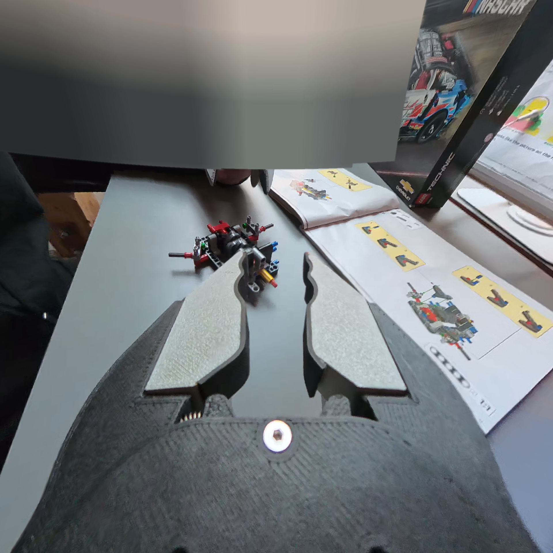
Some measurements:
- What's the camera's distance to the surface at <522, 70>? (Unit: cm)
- 27.1 centimeters.
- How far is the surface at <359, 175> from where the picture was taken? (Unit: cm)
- 46.9 centimeters.
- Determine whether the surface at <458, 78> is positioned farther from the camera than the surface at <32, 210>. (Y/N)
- Y.
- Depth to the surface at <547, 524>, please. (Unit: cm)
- 14.7 centimeters.
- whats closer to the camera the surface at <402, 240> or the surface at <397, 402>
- The surface at <397, 402>.
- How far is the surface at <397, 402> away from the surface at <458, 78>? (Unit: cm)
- 44.6 centimeters.
